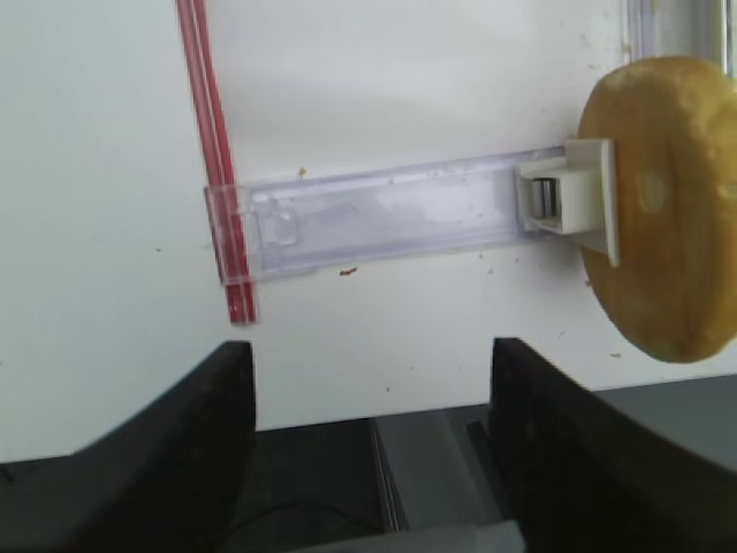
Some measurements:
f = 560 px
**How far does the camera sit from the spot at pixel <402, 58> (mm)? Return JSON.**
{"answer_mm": 214}

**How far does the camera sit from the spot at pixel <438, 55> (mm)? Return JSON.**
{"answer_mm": 214}

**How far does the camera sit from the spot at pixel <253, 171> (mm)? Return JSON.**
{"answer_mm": 219}

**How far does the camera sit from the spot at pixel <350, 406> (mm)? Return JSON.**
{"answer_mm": 240}

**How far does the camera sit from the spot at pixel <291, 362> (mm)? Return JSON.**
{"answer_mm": 235}

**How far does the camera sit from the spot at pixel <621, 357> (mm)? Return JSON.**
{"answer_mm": 241}

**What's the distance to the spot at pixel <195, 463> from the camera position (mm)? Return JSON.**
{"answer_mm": 85}

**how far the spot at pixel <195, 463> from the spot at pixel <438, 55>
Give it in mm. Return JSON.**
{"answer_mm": 175}

